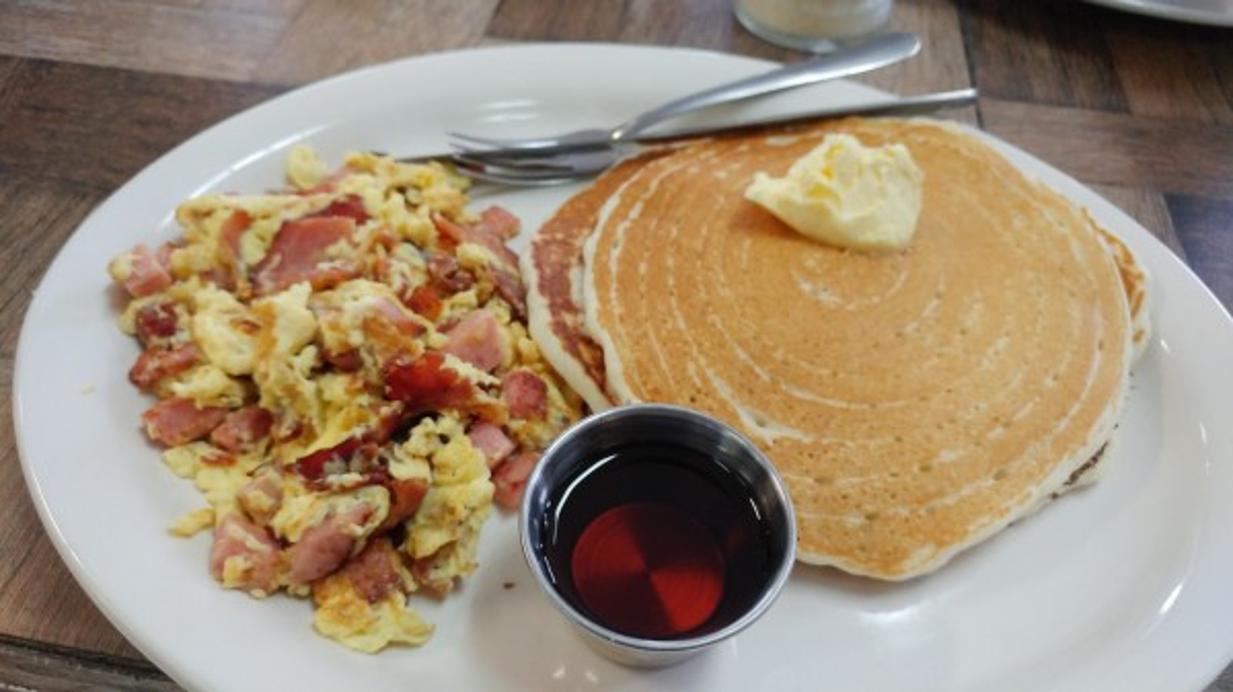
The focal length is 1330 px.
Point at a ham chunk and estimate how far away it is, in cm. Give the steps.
Pixel: (305, 255)
Opposite edges: (253, 282), (354, 231)
Apparent size = √((354 − 253)² + (282 − 231)²) = 113 px
Physical size ≈ 3.0 cm
Depth = focal length × physical size ÷ apparent size = 1330 × 3.0 ÷ 113 = 35.3 cm
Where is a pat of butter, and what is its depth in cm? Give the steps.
Pixel: (847, 194)
Opposite edges: (746, 189), (919, 198)
Apparent size = √((919 − 746)² + (198 − 189)²) = 173 px
Physical size ≈ 4.7 cm
Depth = focal length × physical size ÷ apparent size = 1330 × 4.7 ÷ 173 = 36.1 cm
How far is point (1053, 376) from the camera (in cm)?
34.1
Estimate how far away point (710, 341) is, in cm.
34.3
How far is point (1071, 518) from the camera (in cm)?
32.7
